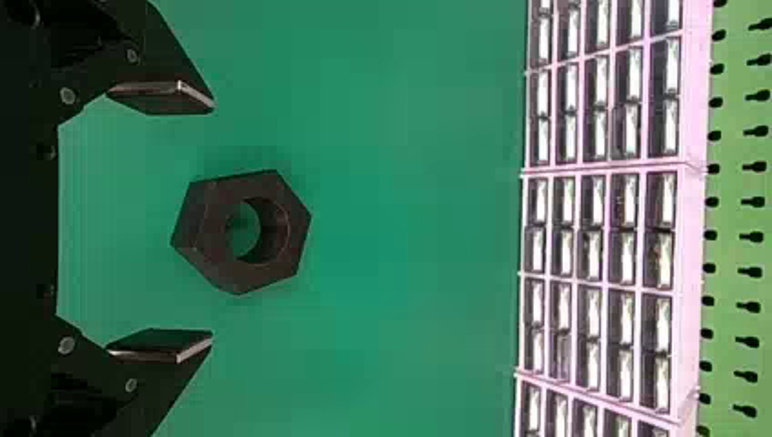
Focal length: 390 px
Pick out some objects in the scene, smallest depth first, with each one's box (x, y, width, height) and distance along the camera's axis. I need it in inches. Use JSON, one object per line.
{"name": "black hexagonal nut", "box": [171, 169, 140, 126], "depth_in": 10.3}
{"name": "green perforated board", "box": [60, 0, 466, 437], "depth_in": 17.7}
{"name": "pink storage rack", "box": [513, 0, 199, 437], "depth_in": 21.4}
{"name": "green perforated board", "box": [697, 0, 75, 437], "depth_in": 22.2}

